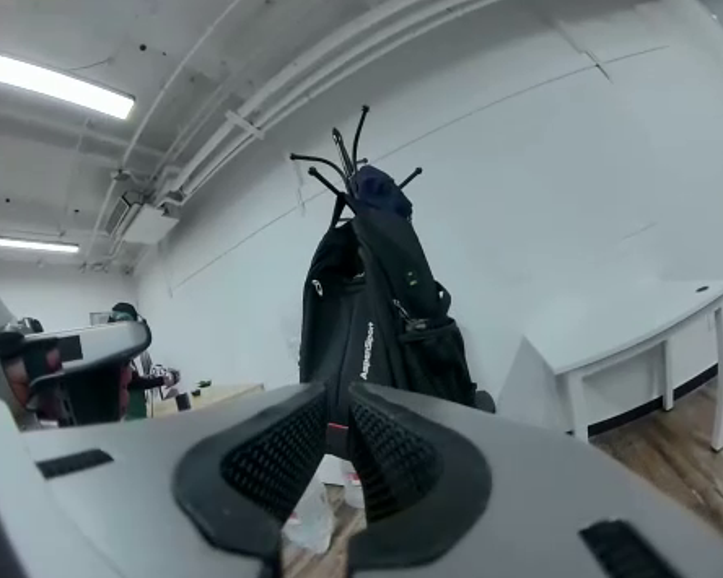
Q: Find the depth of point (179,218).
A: 2.80 meters.
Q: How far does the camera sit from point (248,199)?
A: 2.20 meters.
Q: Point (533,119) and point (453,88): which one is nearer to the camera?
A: Point (533,119).
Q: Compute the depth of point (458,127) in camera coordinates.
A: 1.39 meters.
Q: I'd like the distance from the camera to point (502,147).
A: 1.28 meters.
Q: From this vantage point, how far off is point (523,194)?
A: 1.25 meters.
